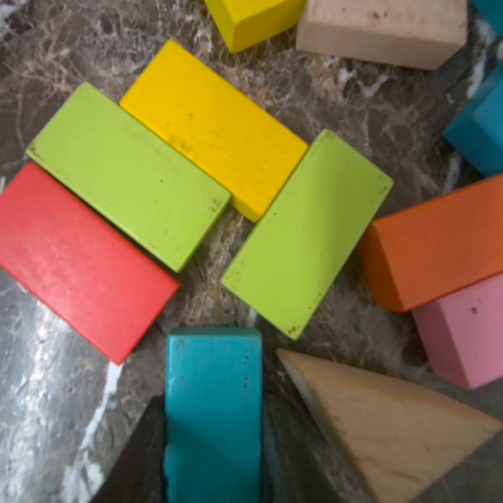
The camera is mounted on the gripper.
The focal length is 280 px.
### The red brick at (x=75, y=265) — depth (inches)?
3.4 in

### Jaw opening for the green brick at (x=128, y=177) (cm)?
3.0 cm

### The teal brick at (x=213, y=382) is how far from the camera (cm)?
8.4 cm

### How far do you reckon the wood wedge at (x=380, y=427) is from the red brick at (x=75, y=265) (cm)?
9.6 cm

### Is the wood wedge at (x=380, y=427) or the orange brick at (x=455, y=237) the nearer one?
the wood wedge

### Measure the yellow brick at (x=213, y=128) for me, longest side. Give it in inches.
2.3 in

